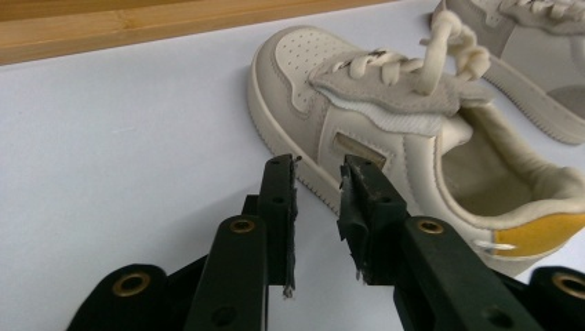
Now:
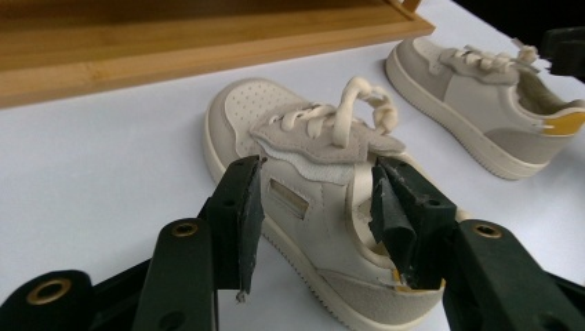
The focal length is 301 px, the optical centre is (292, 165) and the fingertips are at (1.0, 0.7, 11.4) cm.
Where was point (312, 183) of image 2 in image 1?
[391, 135]
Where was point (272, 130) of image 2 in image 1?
[338, 78]
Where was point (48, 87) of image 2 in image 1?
[81, 36]
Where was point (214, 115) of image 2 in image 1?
[263, 65]
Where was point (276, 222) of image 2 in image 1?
[336, 179]
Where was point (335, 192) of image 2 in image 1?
[421, 144]
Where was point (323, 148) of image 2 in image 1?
[403, 95]
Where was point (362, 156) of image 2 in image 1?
[453, 103]
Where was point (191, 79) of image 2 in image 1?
[227, 31]
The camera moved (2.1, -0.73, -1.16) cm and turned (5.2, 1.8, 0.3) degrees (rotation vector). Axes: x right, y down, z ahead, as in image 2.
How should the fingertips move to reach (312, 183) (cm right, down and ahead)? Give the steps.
Same point in image 1: (391, 135)
Lens distortion: small
Without the rotation = (391, 135) rotated by (-5.2, -1.8, -0.3) degrees = (380, 162)
Shift in x = 380 - 312 = 68 px
Pixels from centre = 380 - 292 = 88 px
Depth = (focal length * move right - pixels from centre * move ahead) / shift = (301 * 2.1 - 88 * (-1.16)) / 68 = (632.1 - (-102.08)) / 68 = 734.18 / 68 = 10.8 cm
Right of the camera = (x - centre x) * depth / focal length = (312 - 292) * 10.8 / 301 = 0.7 cm
Down from the camera = (y - centre y) * depth / focal length = (183 - 165) * 10.8 / 301 = 0.6 cm
From the fingertips = (right, down, depth) - fingertips = (0.7, 0.6, 10.8) - (1.0, 0.7, 11.4) = (-0.3, -0.1, -0.6) cm
If I closed now, would that point be between the fingertips? yes
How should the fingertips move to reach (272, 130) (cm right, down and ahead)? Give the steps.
Same point in image 1: (338, 78)
Lens distortion: small
Without the rotation = (338, 78) rotated by (-5.2, -1.8, -0.3) degrees = (327, 107)
Shift in x = 327 - 272 = 55 px
Pixels from centre = 327 - 292 = 35 px
Depth = (focal length * move right - pixels from centre * move ahead) / shift = (301 * 2.1 - 35 * (-1.16)) / 55 = (632.1 - (-40.6)) / 55 = 672.7 / 55 = 12.2 cm
Right of the camera = (x - centre x) * depth / focal length = (272 - 292) * 12.2 / 301 = -0.8 cm
Down from the camera = (y - centre y) * depth / focal length = (130 - 165) * 12.2 / 301 = -1.4 cm
From the fingertips = (right, down, depth) - fingertips = (-0.8, -1.4, 12.2) - (1.0, 0.7, 11.4) = (-1.8, -2.1, 0.8) cm
If I closed now, would that point be between the fingertips? no
